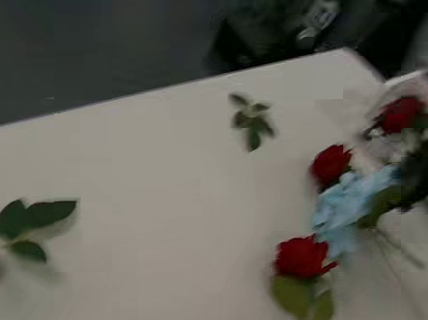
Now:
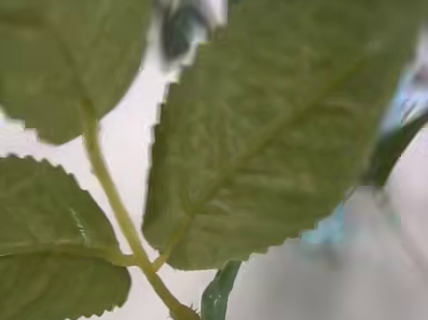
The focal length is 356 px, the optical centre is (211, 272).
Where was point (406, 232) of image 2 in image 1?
[386, 262]
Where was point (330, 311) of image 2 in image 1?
[344, 297]
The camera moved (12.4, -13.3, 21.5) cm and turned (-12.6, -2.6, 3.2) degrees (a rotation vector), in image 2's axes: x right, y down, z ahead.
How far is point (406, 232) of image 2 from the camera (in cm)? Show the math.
In image 1: (386, 262)
Lens distortion: small
Corrected for the turn = (386, 262) rotated by (12.6, 2.6, -3.2) degrees = (410, 170)
Parallax in y = 170 − 232 = -62 px
Pixels from centre = 170 − 272 = -102 px
Depth = (focal length × move down − pixels from centre × move ahead) / parallax = (356 × (-13.3) − (-102) × 21.5) / (-62) = (-4734.8 − (-2193)) / (-62) = -2541.8 / (-62) = 41.0 cm
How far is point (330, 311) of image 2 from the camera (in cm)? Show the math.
In image 1: (344, 297)
Lens distortion: small
Corrected for the turn = (344, 297) rotated by (12.6, 2.6, -3.2) degrees = (363, 210)
Parallax in y = 210 − 311 = -101 px
Pixels from centre = 210 − 272 = -62 px
Depth = (focal length × move down − pixels from centre × move ahead) / parallax = (356 × (-13.3) − (-62) × 21.5) / (-101) = (-4734.8 − (-1333)) / (-101) = -3401.8 / (-101) = 33.7 cm
